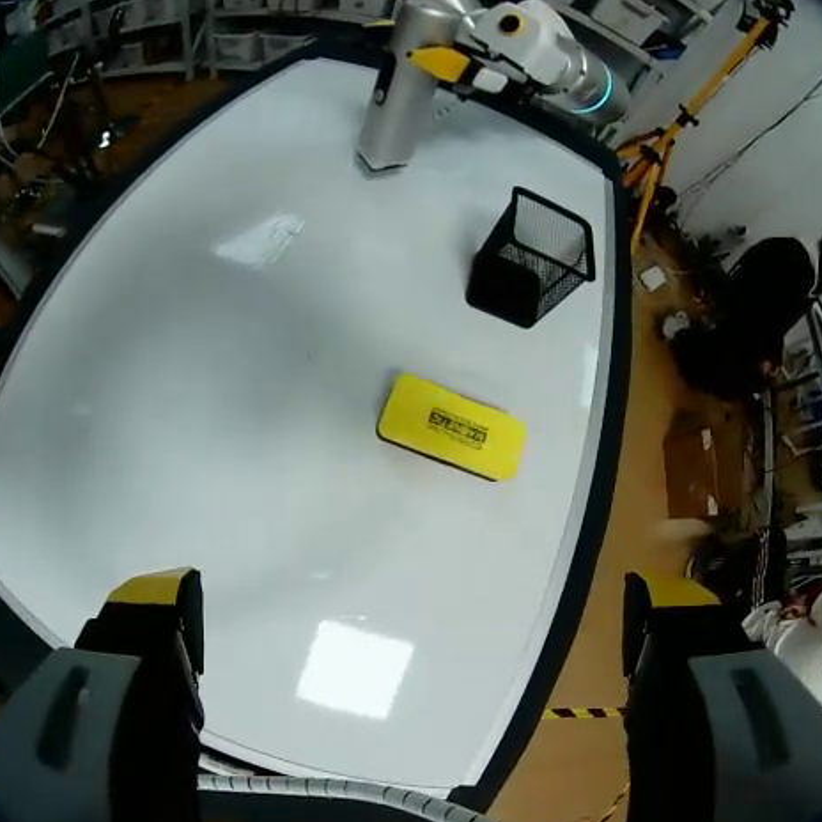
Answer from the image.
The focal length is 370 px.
**The eraser: how long (meters)? Format: JSON**
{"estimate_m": 0.110}

**Check whether the eraser measures more than 0.1 meters from side to side. Format: JSON**
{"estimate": false}

**How far back from the lens is the eraser (meters)? Format: JSON**
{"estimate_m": 0.271}

**depth from camera for the probe
Report lengths in meters. Format: JSON**
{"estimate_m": 0.233}

